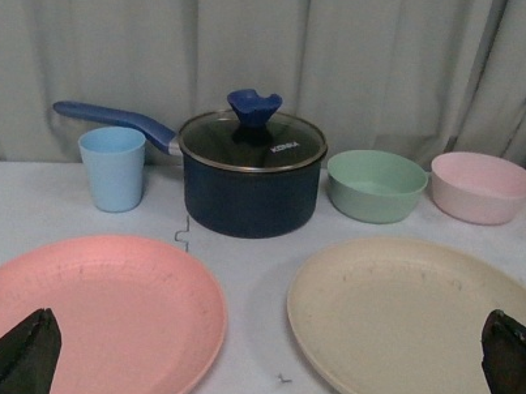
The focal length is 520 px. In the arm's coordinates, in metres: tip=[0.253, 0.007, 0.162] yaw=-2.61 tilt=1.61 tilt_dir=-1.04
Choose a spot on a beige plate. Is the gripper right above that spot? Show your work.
Beige plate: pixel (423, 326)
Going straight down, the gripper lands: below the image
Offset right in the image ≈ 0.185 m
Offset up in the image ≈ 0.272 m
Image right, in the arm's axes = (cos(yaw), sin(yaw)) = (cos(-2.61), sin(-2.61)) = (-0.862, -0.507)
Image up, in the arm's axes = (-sin(yaw), cos(yaw)) = (0.507, -0.862)
Move = offset right * image right + offset up * image up = 0.185 * (-0.862, -0.507) + 0.272 * (0.507, -0.862) = (-0.022, -0.328) m
Target = tip + move = (0.253, 0.007) + (-0.022, -0.328) = (0.231, -0.321) m
Length of the move = sqrt((-0.022)^2 + (-0.328)^2) = 0.329 m
Lined up (within 0.02 m)? 0.329 >= 0.02, so no
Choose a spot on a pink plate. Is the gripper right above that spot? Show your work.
Pink plate: pixel (90, 326)
Going straight down, the gripper lands: below the image
Offset right in the image ≈ -0.105 m
Offset up in the image ≈ 0.272 m
Image right, in the arm's axes = (cos(yaw), sin(yaw)) = (cos(-2.61), sin(-2.61)) = (-0.862, -0.507)
Image up, in the arm's axes = (-sin(yaw), cos(yaw)) = (0.507, -0.862)
Move = offset right * image right + offset up * image up = -0.105 * (-0.862, -0.507) + 0.272 * (0.507, -0.862) = (0.228, -0.181) m
Target = tip + move = (0.253, 0.007) + (0.228, -0.181) = (0.481, -0.174) m
Length of the move = sqrt(0.228^2 + (-0.181)^2) = 0.291 m
Lined up (within 0.02 m)? 0.291 >= 0.02, so no
